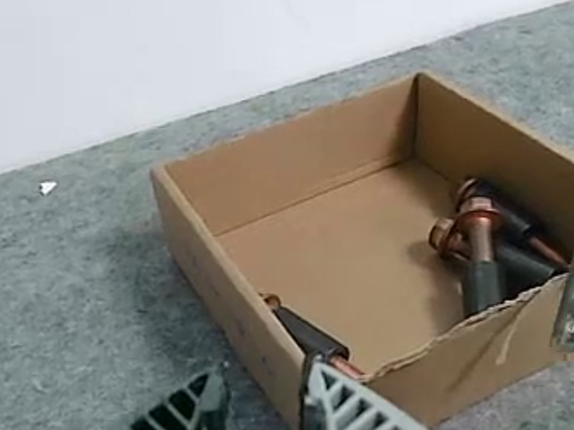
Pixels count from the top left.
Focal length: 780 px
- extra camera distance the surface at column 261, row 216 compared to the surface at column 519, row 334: 0.120 m
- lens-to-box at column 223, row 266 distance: 0.294 m
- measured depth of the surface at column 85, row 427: 0.305 m
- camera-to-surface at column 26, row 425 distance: 0.309 m
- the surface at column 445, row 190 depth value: 0.405 m
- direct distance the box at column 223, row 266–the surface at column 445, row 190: 0.156 m
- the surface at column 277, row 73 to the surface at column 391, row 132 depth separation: 0.102 m
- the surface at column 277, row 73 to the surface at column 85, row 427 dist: 0.287 m
